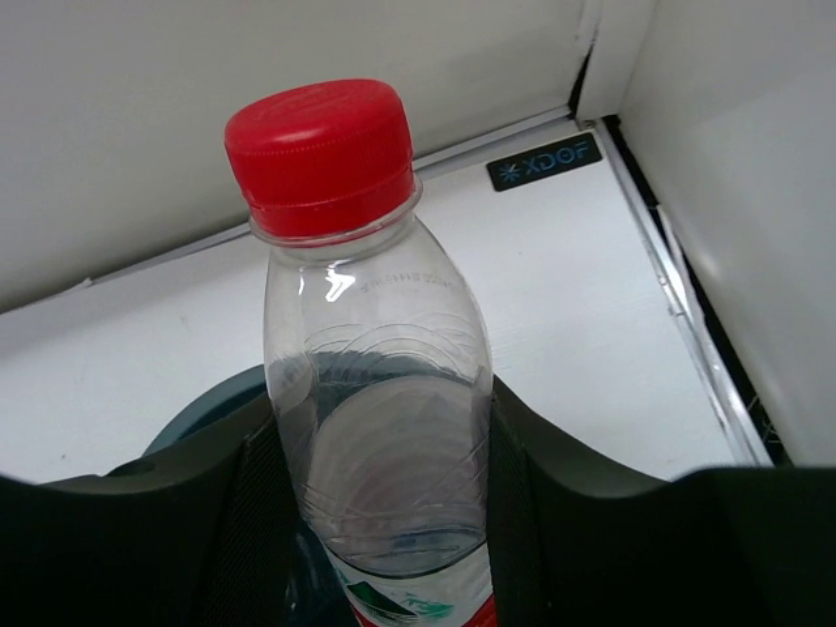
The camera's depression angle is 73 degrees.
